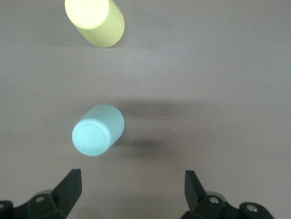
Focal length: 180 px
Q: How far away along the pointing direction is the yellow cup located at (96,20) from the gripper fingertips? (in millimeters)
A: 79 mm
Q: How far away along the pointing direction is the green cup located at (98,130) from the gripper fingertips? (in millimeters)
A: 84 mm
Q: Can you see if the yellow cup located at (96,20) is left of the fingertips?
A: Yes
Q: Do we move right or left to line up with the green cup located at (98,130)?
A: Left
